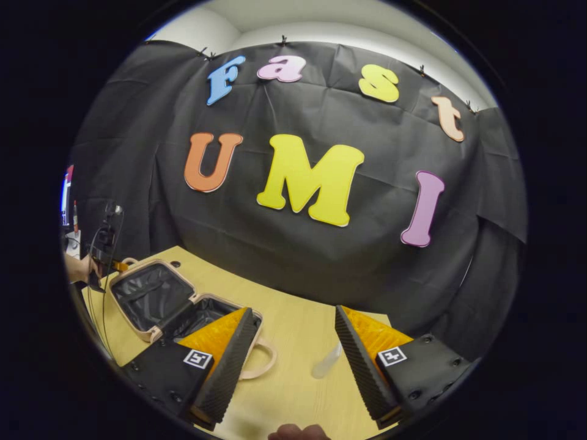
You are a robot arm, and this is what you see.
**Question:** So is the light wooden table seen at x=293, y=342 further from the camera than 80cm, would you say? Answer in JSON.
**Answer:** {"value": false}

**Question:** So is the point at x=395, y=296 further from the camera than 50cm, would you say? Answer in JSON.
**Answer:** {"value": true}

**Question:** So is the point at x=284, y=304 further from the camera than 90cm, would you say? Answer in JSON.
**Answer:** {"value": false}

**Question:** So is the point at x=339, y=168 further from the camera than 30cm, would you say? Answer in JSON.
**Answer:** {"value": true}

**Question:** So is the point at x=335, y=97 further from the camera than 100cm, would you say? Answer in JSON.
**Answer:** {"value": false}

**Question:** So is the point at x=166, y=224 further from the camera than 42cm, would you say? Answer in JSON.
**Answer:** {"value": true}

